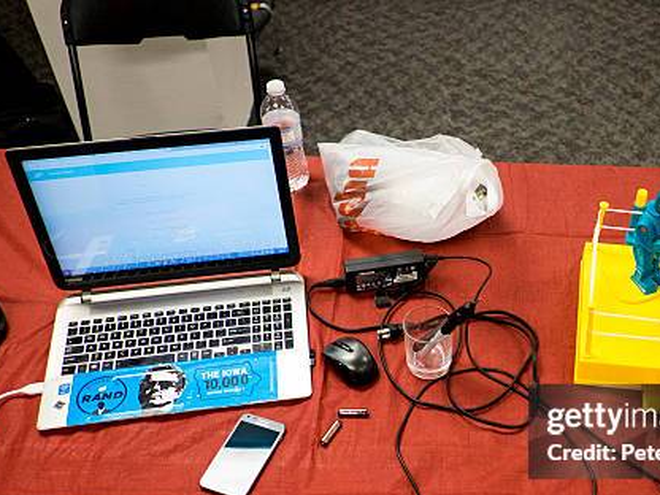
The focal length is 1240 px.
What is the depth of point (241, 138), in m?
1.709
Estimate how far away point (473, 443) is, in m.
1.734
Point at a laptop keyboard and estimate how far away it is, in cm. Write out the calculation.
Position in the image: (178, 335)
Opposite edges: (64, 349), (291, 321)
Apparent size = sqrt((291 - 64)^2 + (349 - 321)^2) = 229 px
True size: about 33.6 cm
Distance = focal length * true size / apparent size = 1240 * 33.6 / 229 = 181.9 cm
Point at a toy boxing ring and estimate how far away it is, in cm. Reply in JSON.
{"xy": [654, 321], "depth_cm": 178.3}
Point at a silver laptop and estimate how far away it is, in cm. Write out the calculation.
Position in the image: (165, 264)
Opposite edges: (48, 146), (299, 397)
Apparent size = sqrt((299 - 48)^2 + (397 - 146)^2) = 355 px
True size: about 51.6 cm
Distance = focal length * true size / apparent size = 1240 * 51.6 / 355 = 180.2 cm
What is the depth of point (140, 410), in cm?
174.7
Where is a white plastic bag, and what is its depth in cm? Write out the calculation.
Position in the image: (410, 186)
Opposite edges: (324, 173), (502, 195)
Apparent size = sqrt((502 - 324)^2 + (195 - 173)^2) = 179 px
True size: about 28.7 cm
Distance = focal length * true size / apparent size = 1240 * 28.7 / 179 = 198.8 cm
